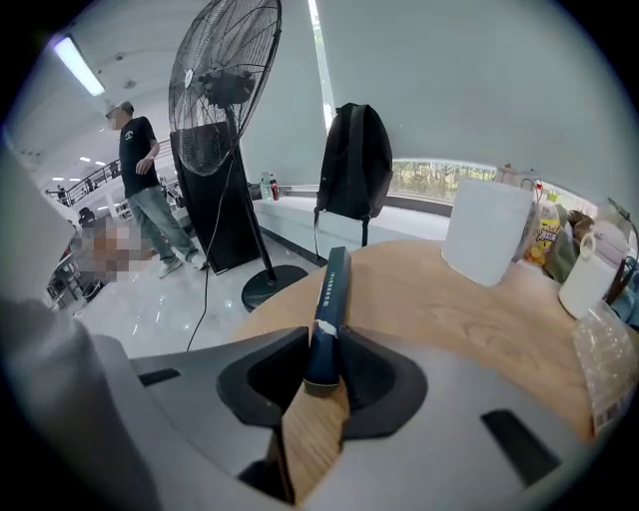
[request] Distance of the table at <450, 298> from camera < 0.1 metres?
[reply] no
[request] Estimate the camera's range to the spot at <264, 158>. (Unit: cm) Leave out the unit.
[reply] 129.8
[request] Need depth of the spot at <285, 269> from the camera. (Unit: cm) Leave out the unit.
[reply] 93.7
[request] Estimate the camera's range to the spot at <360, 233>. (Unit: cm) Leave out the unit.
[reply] 59.5
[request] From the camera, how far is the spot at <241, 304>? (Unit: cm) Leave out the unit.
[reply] 75.5
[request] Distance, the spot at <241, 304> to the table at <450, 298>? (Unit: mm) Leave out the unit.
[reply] 887
